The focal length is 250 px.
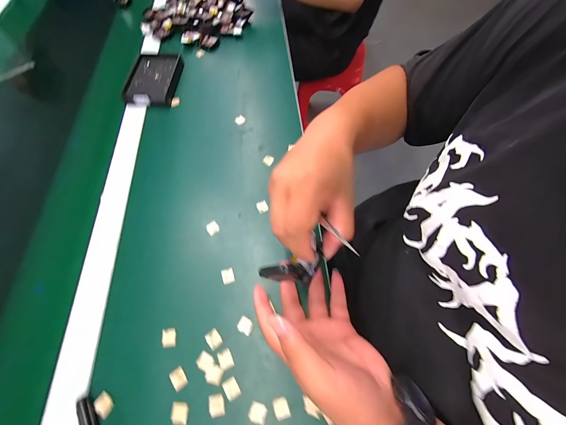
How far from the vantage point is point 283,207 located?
0.205m

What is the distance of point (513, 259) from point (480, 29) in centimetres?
22.5

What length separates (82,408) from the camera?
27.0cm

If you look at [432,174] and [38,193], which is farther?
[38,193]

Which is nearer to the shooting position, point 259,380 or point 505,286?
point 505,286

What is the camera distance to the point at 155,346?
12.05 inches

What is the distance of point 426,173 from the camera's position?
0.934 feet

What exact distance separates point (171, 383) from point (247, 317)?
0.356ft

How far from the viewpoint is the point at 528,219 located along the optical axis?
18.0cm

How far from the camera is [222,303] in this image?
0.329 metres

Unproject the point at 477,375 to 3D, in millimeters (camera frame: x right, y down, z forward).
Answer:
(162, 136, 208)

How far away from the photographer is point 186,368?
0.296 m

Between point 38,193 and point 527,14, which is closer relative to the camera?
point 527,14

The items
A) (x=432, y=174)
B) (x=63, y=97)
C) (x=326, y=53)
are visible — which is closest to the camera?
(x=432, y=174)

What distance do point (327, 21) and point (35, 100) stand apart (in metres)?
1.298

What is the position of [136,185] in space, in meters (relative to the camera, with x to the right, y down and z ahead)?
(-0.249, -0.046, 0.424)

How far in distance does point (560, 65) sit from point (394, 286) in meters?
0.238

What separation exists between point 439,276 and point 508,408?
4.14 inches

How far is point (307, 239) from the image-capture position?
0.678 feet

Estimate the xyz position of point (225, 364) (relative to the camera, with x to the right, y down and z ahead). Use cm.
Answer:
(-6.8, 18.2, 29.8)

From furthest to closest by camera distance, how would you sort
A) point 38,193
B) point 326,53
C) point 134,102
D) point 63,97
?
1. point 63,97
2. point 38,193
3. point 326,53
4. point 134,102

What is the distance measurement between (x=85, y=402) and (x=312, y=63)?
113.0cm

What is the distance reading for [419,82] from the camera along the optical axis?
0.319 metres
